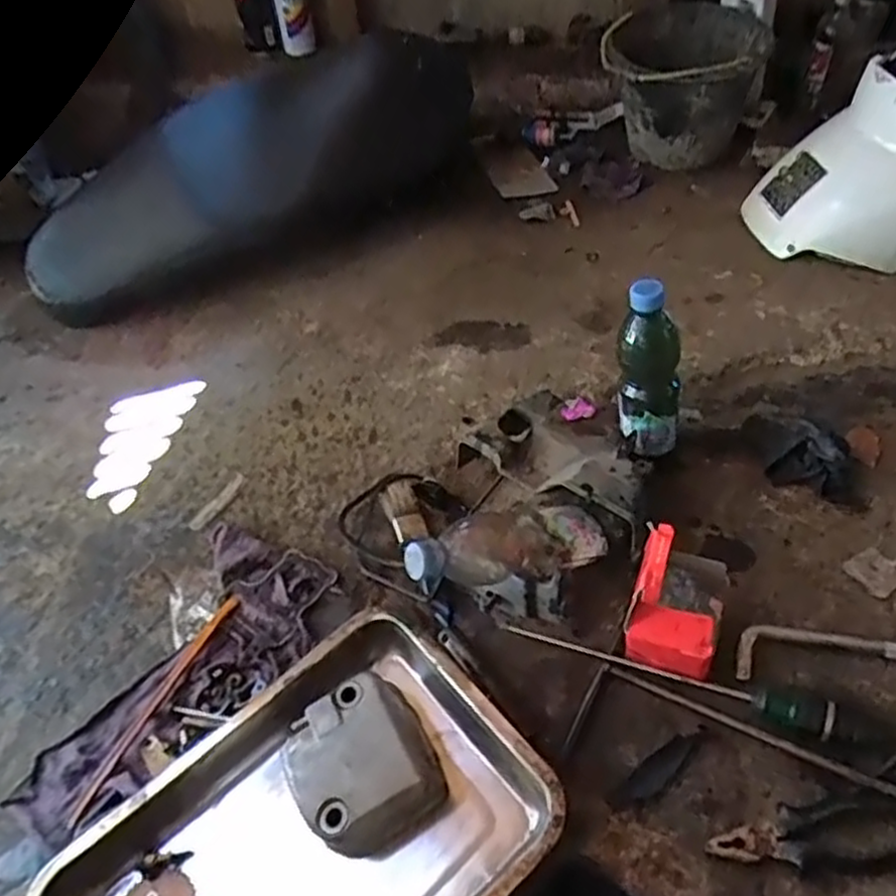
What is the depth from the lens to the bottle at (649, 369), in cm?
75.6
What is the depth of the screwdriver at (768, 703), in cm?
65.7
